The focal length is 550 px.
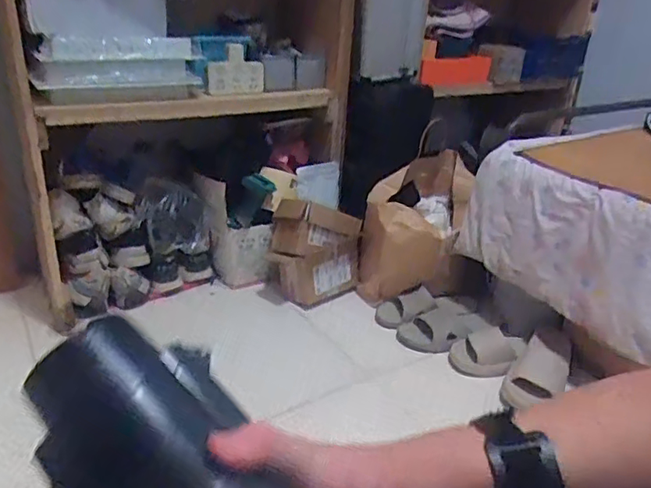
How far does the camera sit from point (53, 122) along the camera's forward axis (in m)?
1.128

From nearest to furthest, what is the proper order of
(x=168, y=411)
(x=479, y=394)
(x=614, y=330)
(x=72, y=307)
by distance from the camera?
1. (x=168, y=411)
2. (x=614, y=330)
3. (x=479, y=394)
4. (x=72, y=307)

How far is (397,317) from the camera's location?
143.0 centimetres

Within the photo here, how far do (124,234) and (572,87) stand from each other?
1722 mm

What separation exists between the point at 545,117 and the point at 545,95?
1.986 feet

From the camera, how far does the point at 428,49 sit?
168.5 cm

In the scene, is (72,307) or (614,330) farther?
(72,307)

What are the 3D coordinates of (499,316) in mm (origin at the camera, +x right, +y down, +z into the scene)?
(449, 188, 1428)

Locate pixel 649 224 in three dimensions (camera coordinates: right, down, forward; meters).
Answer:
(0.594, -0.037, 1.019)

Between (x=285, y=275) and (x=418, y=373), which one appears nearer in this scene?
(x=418, y=373)

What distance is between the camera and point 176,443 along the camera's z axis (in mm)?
283

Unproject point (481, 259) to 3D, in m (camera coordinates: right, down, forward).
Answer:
(0.389, 0.040, 1.387)

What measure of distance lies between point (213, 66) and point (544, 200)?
827 millimetres

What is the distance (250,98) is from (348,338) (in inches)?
24.88

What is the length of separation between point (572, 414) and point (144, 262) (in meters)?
1.249

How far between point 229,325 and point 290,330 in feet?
0.550

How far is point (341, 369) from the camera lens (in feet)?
4.305

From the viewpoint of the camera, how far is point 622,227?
105.3 centimetres

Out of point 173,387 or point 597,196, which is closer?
point 173,387

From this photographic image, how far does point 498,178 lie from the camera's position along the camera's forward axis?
4.245 feet

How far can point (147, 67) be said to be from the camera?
121.3 cm

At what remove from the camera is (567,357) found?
3.995ft

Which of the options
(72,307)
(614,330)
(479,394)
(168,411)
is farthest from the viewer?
(72,307)
